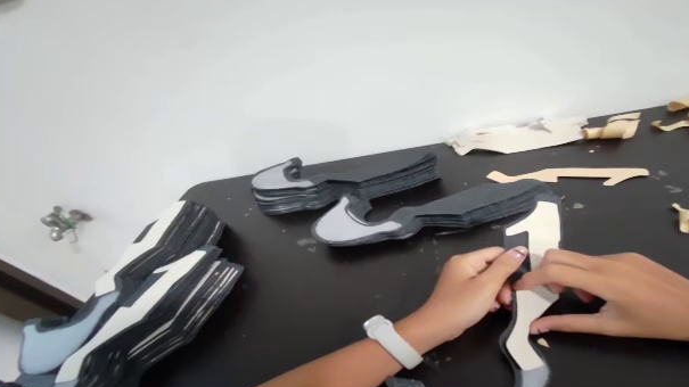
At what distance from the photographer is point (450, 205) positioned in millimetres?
447

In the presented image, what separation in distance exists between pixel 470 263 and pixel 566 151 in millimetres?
365

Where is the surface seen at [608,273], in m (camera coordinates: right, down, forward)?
(0.196, 0.079, 0.250)

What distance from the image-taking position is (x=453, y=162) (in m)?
0.609

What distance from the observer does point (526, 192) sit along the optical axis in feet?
1.447

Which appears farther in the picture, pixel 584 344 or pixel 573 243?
pixel 573 243

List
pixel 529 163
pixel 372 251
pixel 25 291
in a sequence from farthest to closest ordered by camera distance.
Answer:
1. pixel 25 291
2. pixel 529 163
3. pixel 372 251

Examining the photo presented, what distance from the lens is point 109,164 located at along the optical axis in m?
0.898

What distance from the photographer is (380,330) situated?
276 mm

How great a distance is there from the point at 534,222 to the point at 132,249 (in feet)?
1.536

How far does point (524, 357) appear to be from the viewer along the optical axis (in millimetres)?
264

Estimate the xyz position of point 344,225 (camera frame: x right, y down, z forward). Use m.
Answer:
(0.003, 0.055, 0.463)

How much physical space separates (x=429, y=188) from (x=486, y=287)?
0.971 ft

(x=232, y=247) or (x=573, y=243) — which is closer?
(x=573, y=243)

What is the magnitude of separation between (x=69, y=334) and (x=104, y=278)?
0.077 m

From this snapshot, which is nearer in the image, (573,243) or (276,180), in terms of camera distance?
(573,243)

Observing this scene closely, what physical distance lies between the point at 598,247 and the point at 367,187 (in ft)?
1.033

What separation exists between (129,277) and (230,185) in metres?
0.386

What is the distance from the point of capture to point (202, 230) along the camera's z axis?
54.6 centimetres

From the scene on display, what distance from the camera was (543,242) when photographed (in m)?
0.320

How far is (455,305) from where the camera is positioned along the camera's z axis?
28.4 centimetres

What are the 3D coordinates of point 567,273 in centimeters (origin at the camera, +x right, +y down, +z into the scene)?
(17.0, 8.0, 25.9)

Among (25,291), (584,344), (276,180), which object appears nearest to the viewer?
(584,344)
